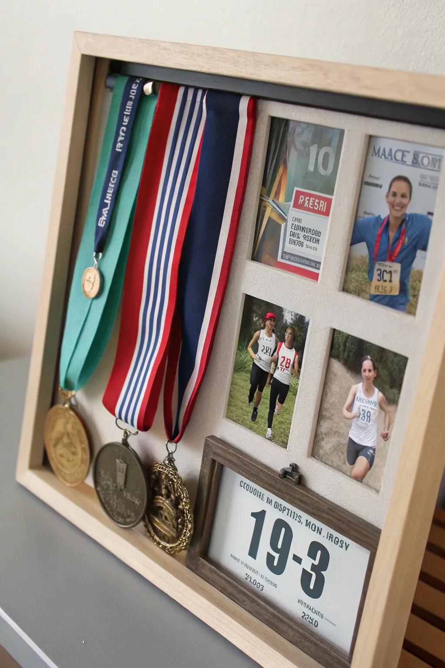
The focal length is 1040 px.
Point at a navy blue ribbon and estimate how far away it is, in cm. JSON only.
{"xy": [117, 159], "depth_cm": 81.1}
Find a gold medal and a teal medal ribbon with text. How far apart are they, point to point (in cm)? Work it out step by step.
Gold medal: pixel (168, 507), depth ≈ 79.3 cm
Teal medal ribbon with text: pixel (115, 244), depth ≈ 81.8 cm
Gap in the image plane ≈ 20.6 cm
Depth gap = 81.8 - 79.3 = 2.5 cm
Total distance = √(gap in the image plane² + depth gap²) = √(20.6² + 2.5²) = 20.8 cm
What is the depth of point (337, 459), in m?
0.712
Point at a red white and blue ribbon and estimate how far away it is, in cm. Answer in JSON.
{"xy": [162, 260], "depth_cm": 78.5}
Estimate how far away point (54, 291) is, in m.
0.866
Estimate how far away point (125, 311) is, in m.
0.818
